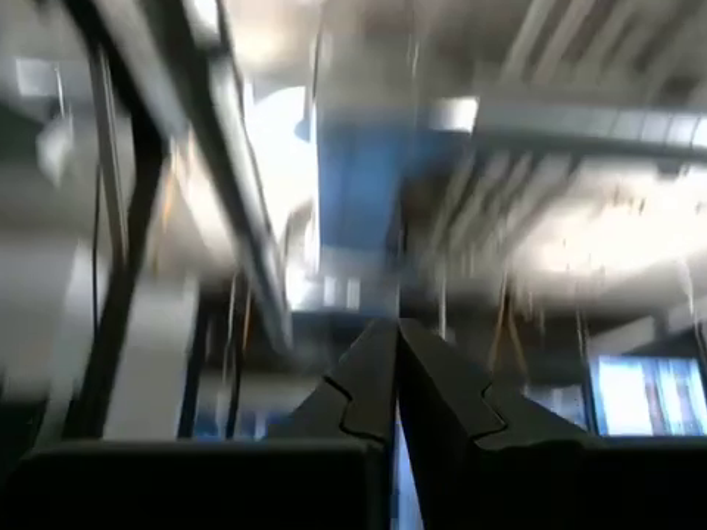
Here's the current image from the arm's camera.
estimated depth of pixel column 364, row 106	89 in
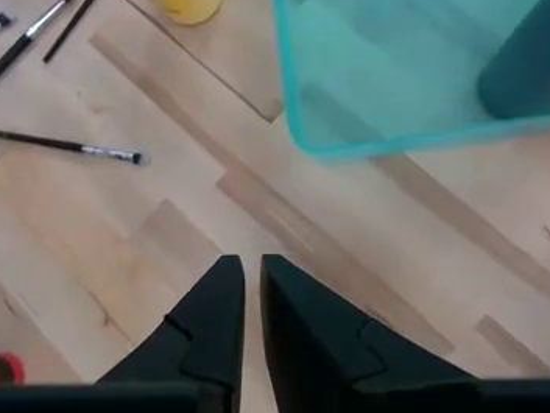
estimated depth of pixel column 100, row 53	15 in
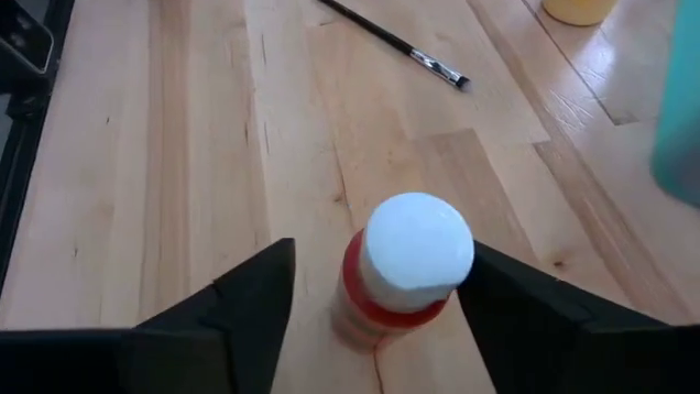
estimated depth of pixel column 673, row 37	10 in
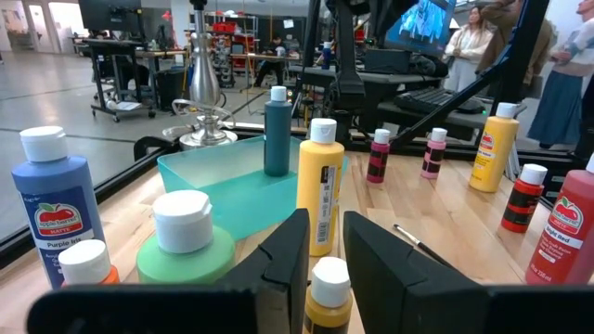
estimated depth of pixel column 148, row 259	6 in
